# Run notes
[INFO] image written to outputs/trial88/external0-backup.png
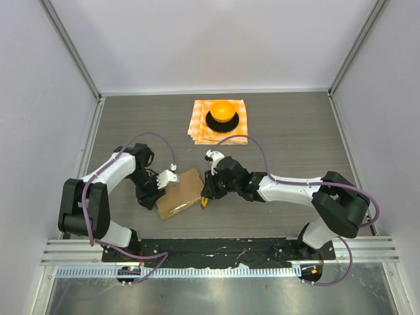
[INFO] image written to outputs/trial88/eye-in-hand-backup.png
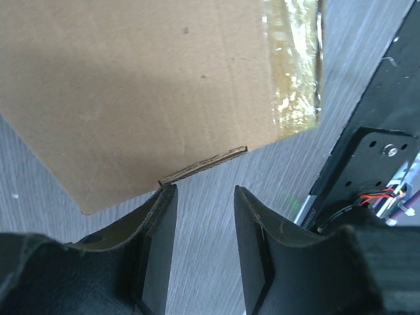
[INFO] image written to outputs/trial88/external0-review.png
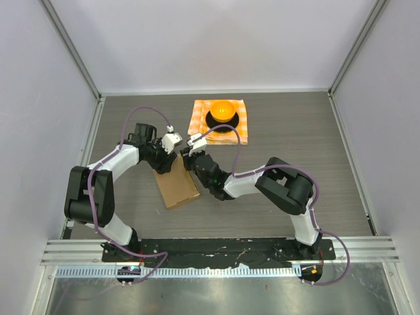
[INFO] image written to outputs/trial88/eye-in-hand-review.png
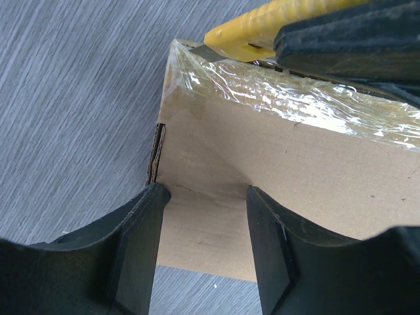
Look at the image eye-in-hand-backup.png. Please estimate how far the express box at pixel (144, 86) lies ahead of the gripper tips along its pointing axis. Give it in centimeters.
Around 0.5 centimetres.
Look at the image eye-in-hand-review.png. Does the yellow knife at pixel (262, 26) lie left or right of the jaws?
Right.
